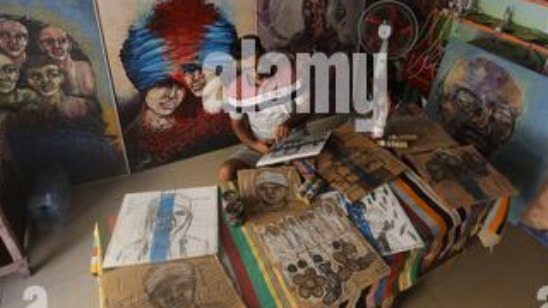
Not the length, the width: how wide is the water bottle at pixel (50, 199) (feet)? About 0.6 ft.
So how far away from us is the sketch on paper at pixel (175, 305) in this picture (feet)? About 4.4 ft.
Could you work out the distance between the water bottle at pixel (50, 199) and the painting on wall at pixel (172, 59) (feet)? About 3.0 ft.
